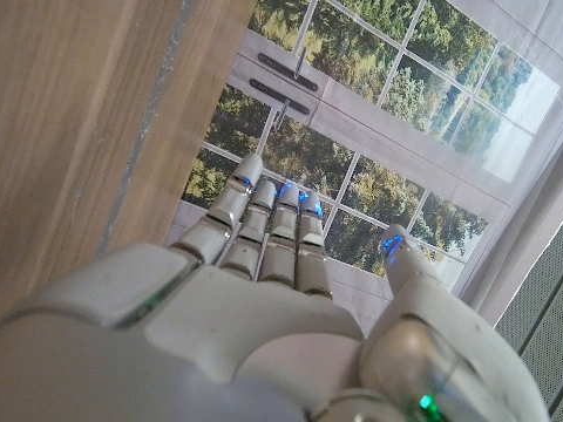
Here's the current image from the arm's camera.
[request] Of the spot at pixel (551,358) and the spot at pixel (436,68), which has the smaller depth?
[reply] The spot at pixel (436,68)
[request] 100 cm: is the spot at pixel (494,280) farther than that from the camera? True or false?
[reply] False
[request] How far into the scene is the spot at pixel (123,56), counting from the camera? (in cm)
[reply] 21 cm
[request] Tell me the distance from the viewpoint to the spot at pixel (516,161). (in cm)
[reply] 57 cm
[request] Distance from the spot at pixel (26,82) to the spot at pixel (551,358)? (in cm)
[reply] 164 cm
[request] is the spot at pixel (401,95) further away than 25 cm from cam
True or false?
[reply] True
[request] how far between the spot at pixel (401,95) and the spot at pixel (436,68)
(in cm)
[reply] 9 cm
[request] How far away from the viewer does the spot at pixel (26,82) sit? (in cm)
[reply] 15 cm
